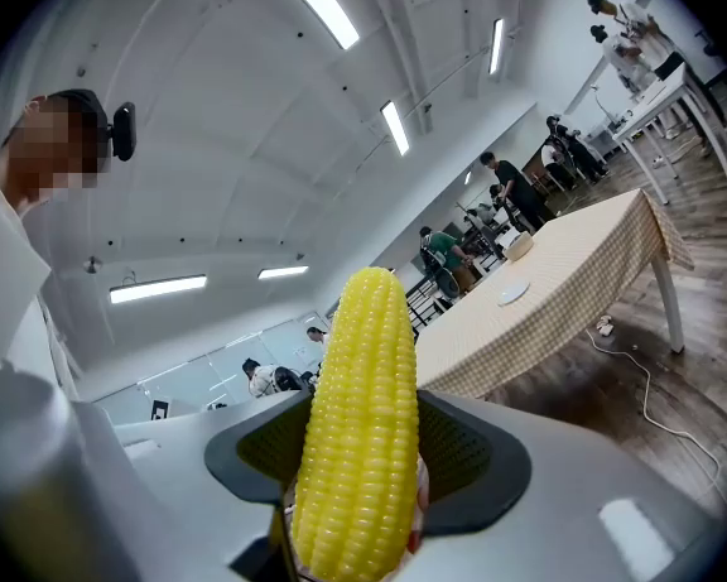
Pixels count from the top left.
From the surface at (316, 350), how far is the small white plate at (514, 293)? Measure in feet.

13.7 feet

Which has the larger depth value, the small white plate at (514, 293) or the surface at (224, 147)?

The surface at (224, 147)

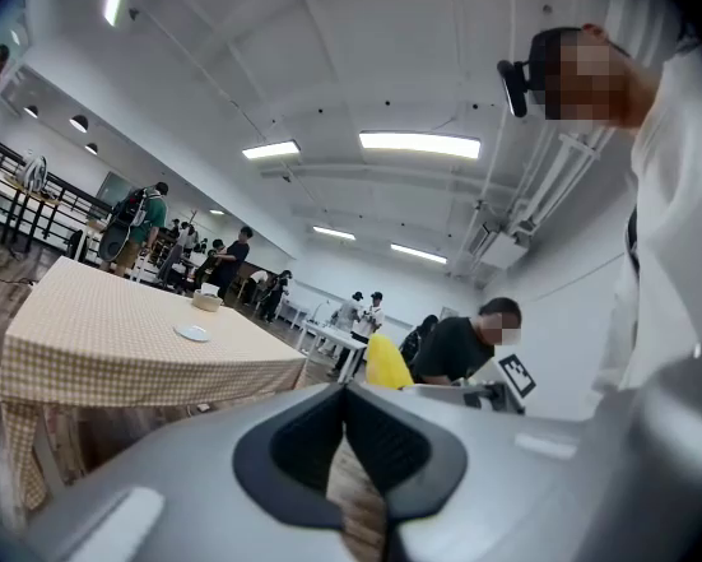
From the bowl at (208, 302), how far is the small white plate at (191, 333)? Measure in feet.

1.5 feet

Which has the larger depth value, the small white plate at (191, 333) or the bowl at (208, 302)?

The bowl

